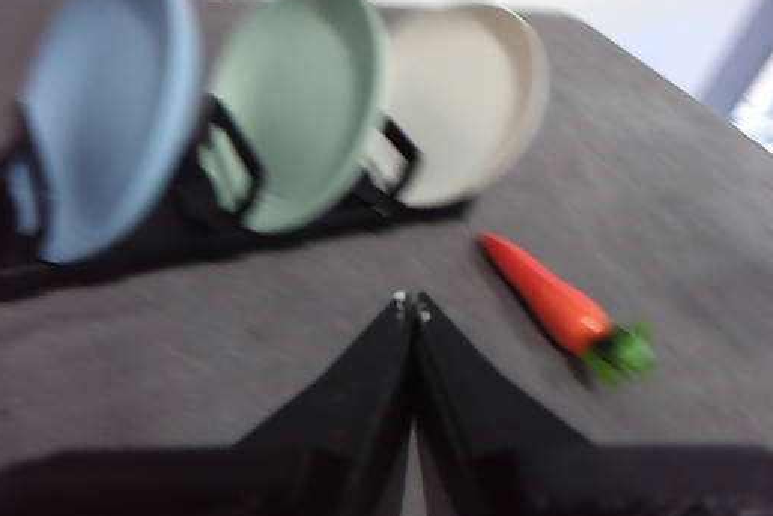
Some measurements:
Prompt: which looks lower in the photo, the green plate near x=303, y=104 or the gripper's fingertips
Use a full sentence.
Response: In the photo, the gripper's fingertips appear lower than the green plate near x=303, y=104.

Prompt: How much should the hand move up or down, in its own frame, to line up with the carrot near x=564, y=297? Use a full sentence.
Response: The up/down offset of the carrot near x=564, y=297 from the tool axis, in the gripper's frame, is 0.20 metres down.

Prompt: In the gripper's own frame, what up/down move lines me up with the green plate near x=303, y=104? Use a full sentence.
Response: The TCP, moving up or down in the gripper's frame to center on the green plate near x=303, y=104, needs to go 0.07 metres down.

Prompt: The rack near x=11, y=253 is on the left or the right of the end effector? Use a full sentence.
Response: Relative to the end effector, the rack near x=11, y=253 falls on the left.

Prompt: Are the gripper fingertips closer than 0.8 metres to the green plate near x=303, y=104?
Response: yep

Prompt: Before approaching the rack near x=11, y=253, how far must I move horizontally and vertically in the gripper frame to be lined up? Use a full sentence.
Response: The in-plane displacement from the gripper axis to the rack near x=11, y=253 amounts to 0.24 metres left and 0.12 metres down.

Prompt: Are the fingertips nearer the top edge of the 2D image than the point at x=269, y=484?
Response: Yep.

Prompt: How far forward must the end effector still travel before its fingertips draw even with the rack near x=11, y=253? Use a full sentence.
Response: Along the tool axis, the rack near x=11, y=253 sits beyond the tool tip by 0.26 metres.

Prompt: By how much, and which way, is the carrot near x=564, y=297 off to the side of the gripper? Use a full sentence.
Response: The off-center distance of the carrot near x=564, y=297 from the gripper centerline is 0.12 metres right.

